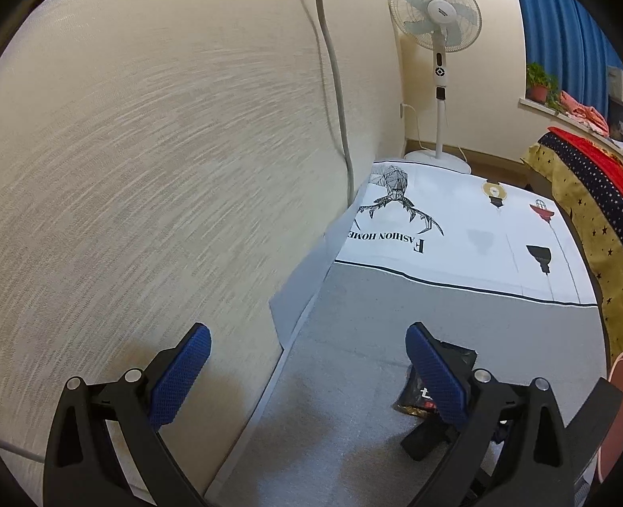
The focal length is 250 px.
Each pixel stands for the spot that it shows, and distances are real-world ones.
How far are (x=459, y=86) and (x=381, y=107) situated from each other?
0.960 meters

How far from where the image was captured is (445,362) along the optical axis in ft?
0.243

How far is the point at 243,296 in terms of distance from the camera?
17.9 cm

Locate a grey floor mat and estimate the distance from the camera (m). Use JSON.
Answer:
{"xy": [360, 314], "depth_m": 0.282}

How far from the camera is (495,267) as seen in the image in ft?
0.965

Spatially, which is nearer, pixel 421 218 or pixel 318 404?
pixel 318 404

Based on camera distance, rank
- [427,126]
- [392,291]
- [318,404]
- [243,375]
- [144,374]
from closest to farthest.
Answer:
[144,374] < [243,375] < [318,404] < [392,291] < [427,126]

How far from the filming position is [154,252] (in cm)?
10.3

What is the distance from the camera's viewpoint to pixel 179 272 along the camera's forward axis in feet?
0.394

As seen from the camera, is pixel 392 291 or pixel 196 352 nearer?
pixel 196 352

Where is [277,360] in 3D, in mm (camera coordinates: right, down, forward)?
(-37, 118, 251)

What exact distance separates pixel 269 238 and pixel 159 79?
14.7 centimetres

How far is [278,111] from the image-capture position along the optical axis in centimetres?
17.2

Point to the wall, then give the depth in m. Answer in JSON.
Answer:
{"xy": [149, 174], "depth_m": 0.092}

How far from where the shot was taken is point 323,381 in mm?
229

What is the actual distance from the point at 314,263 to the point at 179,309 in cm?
19.1

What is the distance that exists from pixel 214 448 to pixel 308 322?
17.6 cm

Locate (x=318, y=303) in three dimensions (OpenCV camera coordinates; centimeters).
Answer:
(0.8, 6.1, 29.8)

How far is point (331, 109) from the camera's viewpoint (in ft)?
0.865
